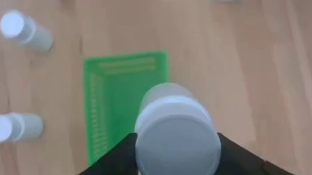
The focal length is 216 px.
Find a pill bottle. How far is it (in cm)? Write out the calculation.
Pixel: (174, 140)
Edge pixels: (136, 139), (217, 135)
Size in the image = √((217 - 136)² + (139 - 135)²) = 81 px
True size ≈ 3.3 cm
Depth = focal length × true size / size in the image = 216 × 3.3 / 81 = 8.8 cm
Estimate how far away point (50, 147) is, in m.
0.351
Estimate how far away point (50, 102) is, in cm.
35.3
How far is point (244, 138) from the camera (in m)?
0.319
